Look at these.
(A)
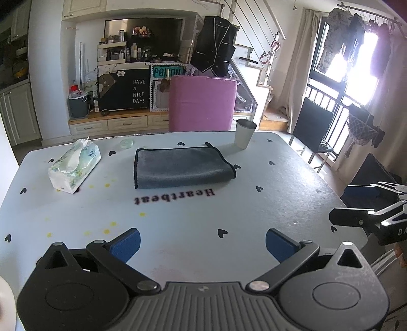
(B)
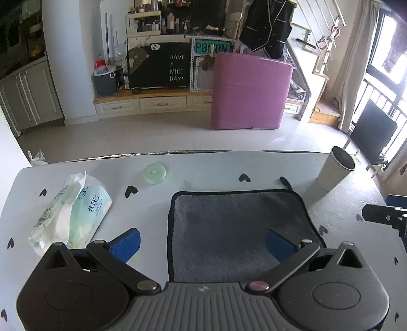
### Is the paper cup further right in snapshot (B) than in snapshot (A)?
yes

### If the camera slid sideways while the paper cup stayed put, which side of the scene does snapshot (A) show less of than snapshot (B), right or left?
left

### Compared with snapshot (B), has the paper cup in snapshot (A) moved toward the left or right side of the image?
left

